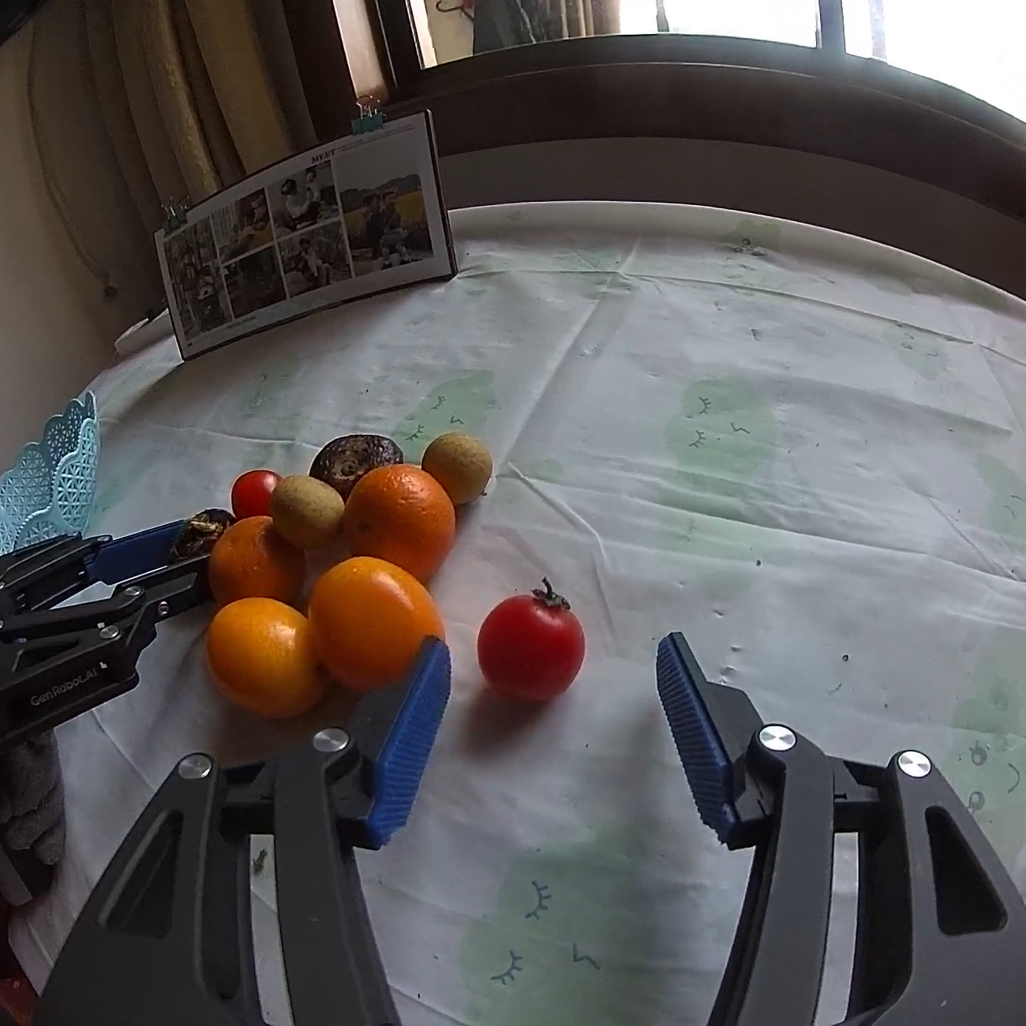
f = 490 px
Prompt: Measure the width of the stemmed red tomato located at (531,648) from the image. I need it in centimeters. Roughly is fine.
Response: roughly 3 centimeters

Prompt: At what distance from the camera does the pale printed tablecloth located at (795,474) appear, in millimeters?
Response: roughly 170 millimeters

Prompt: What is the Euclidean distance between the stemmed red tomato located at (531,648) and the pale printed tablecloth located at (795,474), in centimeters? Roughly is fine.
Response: roughly 12 centimeters

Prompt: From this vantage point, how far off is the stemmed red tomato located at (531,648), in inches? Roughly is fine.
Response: roughly 5 inches

